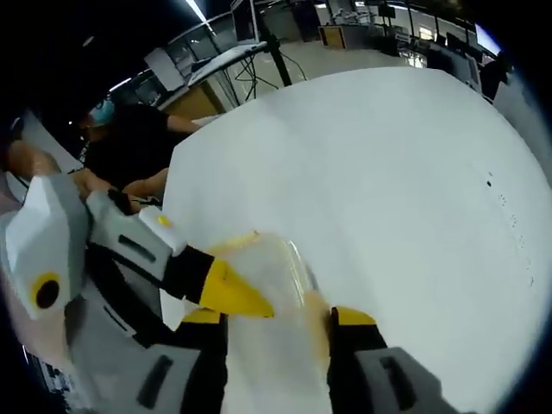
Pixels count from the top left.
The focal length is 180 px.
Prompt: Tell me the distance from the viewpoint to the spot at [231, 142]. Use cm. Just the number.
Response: 34.2

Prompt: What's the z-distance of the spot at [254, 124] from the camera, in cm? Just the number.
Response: 35.0

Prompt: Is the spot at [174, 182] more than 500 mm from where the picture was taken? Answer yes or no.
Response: No

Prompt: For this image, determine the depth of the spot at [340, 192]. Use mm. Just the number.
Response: 214

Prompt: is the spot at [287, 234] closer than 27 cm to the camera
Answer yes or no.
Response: Yes

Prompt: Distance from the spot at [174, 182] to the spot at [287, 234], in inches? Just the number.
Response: 11.6

